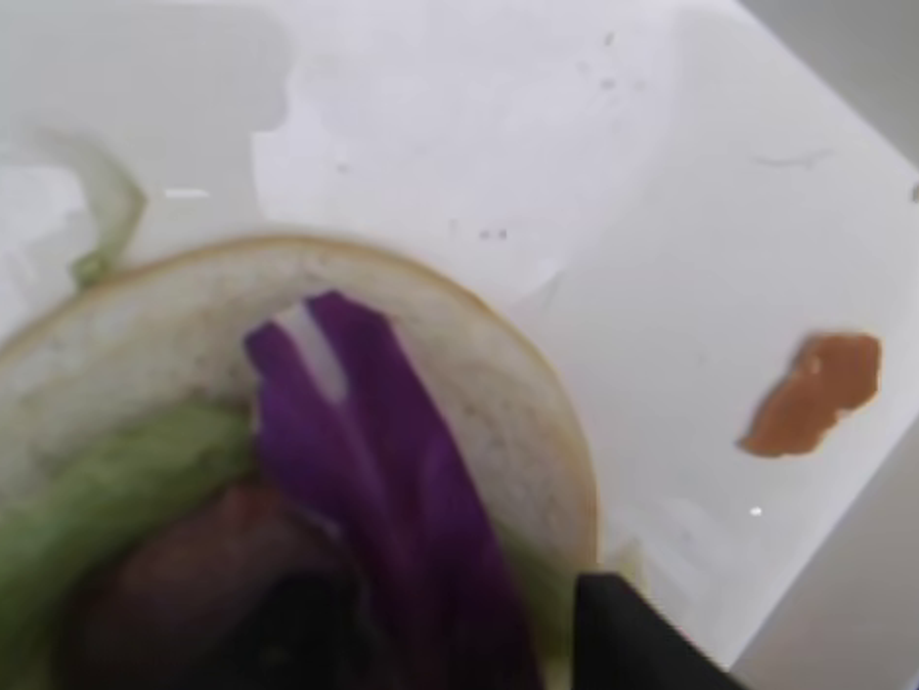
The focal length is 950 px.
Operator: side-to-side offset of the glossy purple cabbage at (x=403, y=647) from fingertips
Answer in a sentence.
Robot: Centering the tool tip on the glossy purple cabbage at (x=403, y=647) calls for a sideways translation of 0.6 cm left.
